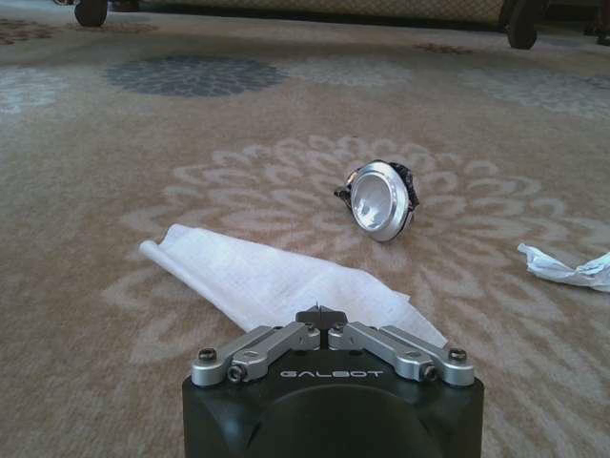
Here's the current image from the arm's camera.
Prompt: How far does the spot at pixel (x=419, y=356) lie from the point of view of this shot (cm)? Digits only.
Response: 13.3

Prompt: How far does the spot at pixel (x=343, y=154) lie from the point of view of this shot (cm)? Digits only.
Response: 47.1

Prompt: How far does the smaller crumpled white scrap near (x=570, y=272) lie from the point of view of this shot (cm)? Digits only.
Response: 27.5

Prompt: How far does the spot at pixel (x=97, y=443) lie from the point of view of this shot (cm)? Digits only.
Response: 17.5

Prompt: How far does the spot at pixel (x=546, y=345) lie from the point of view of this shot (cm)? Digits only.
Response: 23.5

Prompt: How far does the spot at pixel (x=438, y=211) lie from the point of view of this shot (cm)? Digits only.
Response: 36.8

